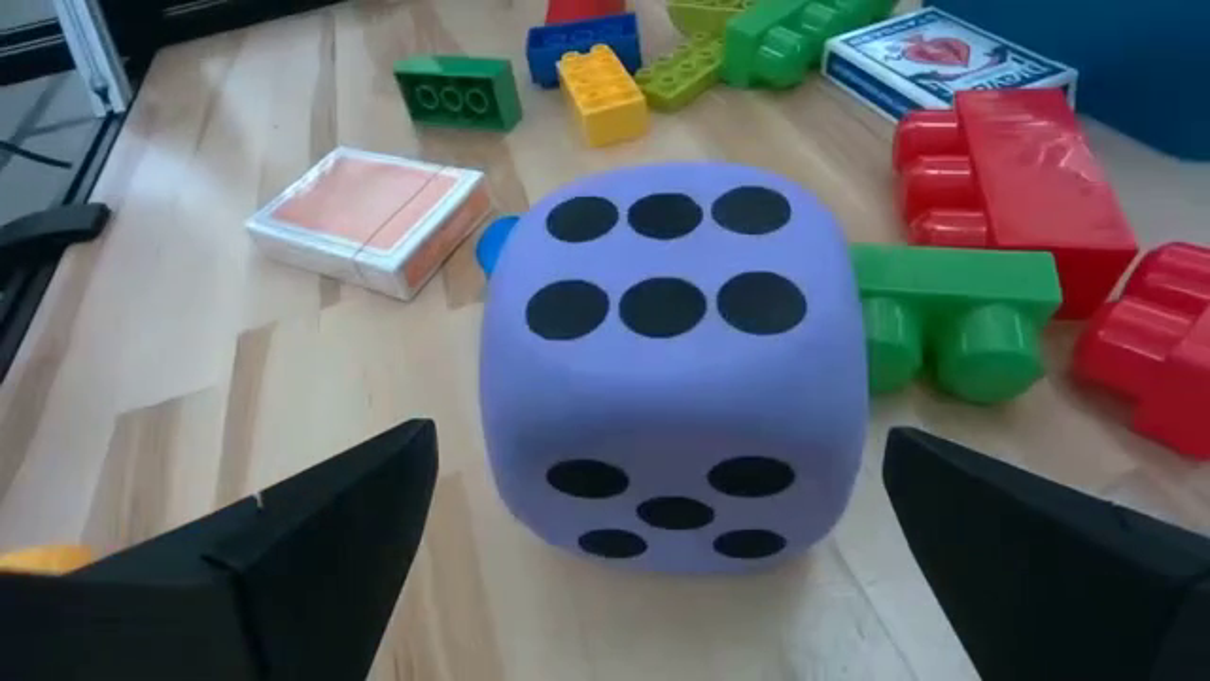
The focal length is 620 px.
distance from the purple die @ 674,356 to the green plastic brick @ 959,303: 11.7 cm
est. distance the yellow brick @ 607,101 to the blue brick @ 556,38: 7.7 cm
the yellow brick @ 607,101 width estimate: 3.2 cm
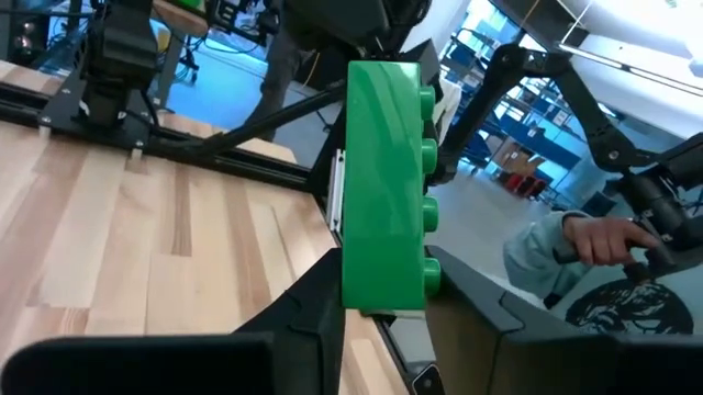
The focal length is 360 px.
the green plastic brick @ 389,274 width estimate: 1.9 cm
